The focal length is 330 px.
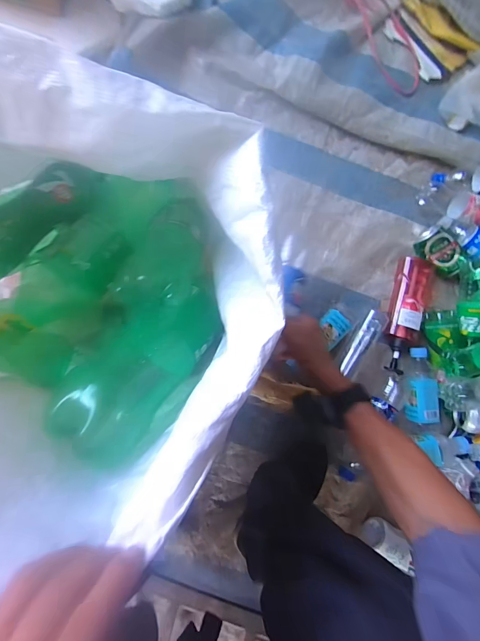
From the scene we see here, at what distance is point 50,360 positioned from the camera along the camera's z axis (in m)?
0.390

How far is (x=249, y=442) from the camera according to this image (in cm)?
68.5

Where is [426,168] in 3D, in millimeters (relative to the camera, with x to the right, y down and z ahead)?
(443, -362, 794)

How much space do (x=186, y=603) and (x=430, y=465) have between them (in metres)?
0.560

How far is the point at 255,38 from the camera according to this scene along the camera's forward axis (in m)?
0.711

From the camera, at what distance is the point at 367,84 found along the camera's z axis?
72.1 centimetres

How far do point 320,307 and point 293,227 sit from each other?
7.32 inches

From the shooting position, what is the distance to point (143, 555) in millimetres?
200

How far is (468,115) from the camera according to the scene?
76.1cm

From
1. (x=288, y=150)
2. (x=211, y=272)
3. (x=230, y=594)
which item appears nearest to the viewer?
(x=211, y=272)

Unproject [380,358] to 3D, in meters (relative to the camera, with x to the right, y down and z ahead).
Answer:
(0.303, 0.080, 0.733)

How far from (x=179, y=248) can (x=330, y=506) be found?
63.2cm

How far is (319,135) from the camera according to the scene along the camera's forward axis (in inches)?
30.14

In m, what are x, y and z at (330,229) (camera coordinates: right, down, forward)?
(0.204, -0.206, 0.753)

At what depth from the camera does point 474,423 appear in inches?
26.33

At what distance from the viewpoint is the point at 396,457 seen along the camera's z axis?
1.234 feet

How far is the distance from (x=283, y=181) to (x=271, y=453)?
0.576 m

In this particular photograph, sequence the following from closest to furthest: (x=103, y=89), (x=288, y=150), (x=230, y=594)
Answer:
(x=103, y=89)
(x=230, y=594)
(x=288, y=150)

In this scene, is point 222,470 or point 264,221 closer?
point 264,221

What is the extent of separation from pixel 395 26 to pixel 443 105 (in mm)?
234

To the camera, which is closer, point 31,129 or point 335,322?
point 31,129

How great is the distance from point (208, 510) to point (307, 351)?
16.49 inches

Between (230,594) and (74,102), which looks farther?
(230,594)
